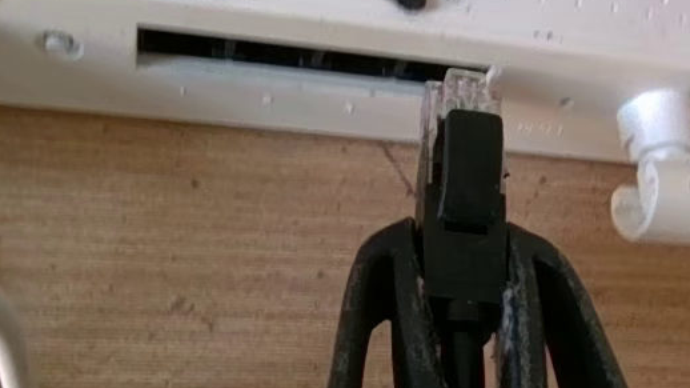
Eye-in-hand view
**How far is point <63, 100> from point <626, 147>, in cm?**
Roughly 10.6 centimetres in a straight line.

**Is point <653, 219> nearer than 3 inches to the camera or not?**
no

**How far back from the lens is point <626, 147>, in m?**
Looks like 0.168 metres.

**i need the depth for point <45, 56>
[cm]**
14.8 centimetres.

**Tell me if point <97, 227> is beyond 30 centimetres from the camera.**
no

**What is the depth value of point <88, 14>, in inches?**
Looks like 5.5 inches.

